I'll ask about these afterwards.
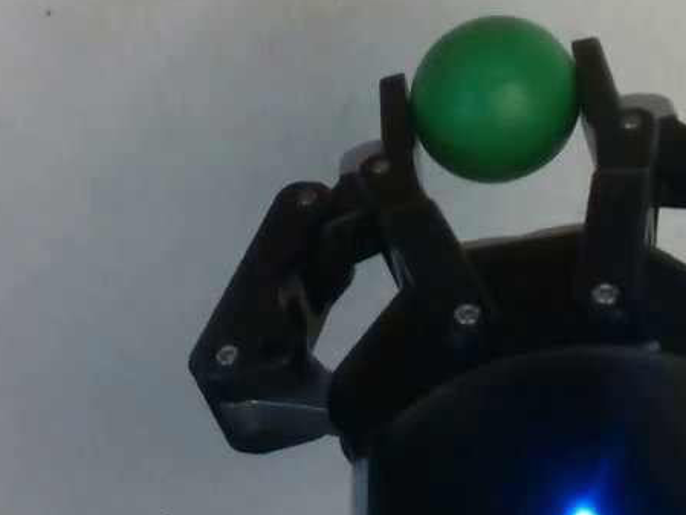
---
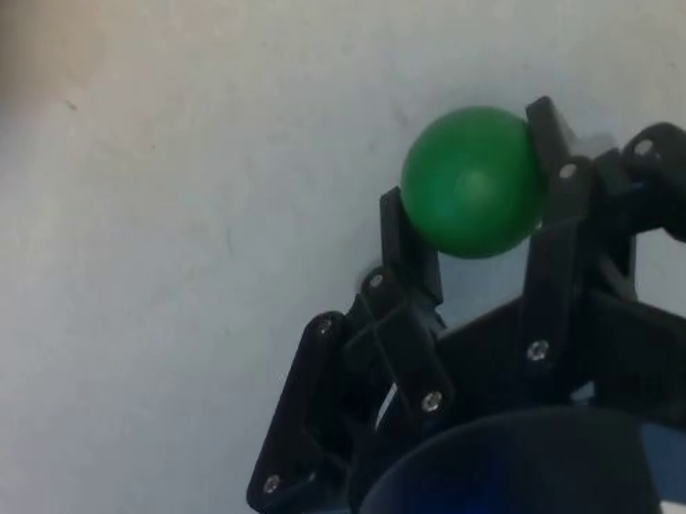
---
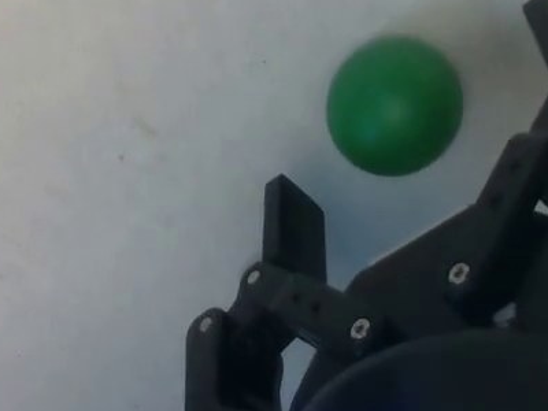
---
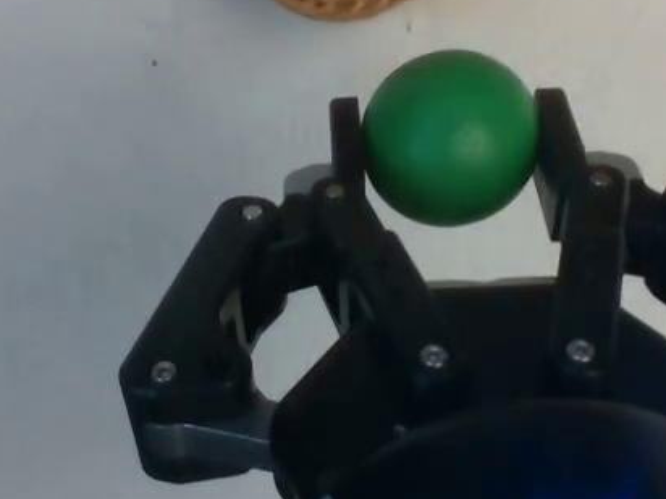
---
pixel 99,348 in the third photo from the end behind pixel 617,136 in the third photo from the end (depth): 4.4 inches
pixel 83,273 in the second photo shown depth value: 15.8 inches
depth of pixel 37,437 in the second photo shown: 18.8 inches
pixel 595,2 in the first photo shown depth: 15.4 inches
